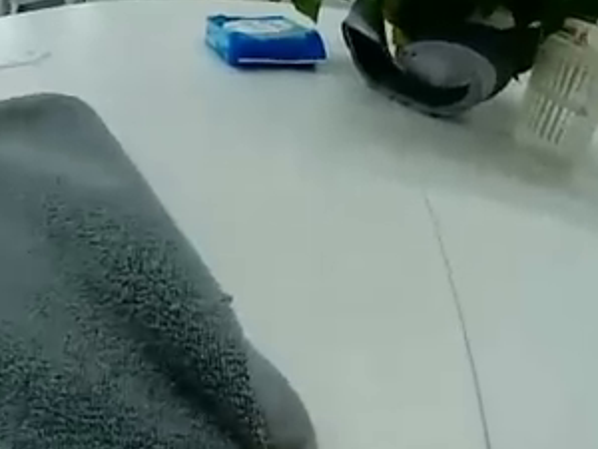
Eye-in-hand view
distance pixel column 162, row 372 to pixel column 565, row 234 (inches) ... 10.8
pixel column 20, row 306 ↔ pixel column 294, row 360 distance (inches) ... 4.2
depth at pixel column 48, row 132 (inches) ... 8.4
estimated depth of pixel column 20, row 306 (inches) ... 5.1
